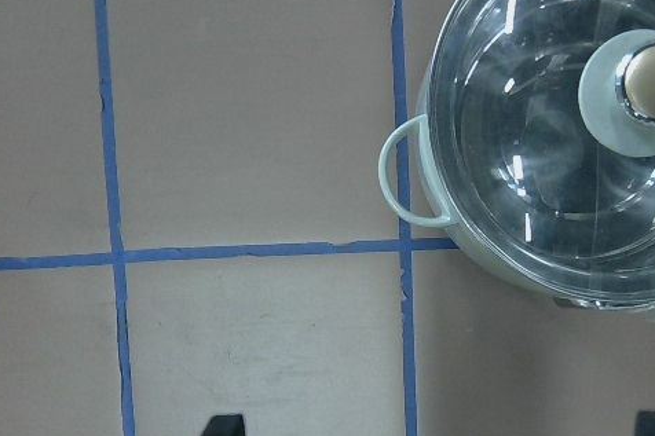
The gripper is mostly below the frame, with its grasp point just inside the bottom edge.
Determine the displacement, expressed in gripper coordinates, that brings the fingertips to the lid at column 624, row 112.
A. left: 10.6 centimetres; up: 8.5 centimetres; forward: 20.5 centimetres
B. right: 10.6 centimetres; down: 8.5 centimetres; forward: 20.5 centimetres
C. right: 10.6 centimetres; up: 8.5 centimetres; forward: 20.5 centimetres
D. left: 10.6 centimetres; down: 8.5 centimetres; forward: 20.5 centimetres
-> C
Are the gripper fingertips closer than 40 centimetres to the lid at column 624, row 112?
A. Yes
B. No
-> A
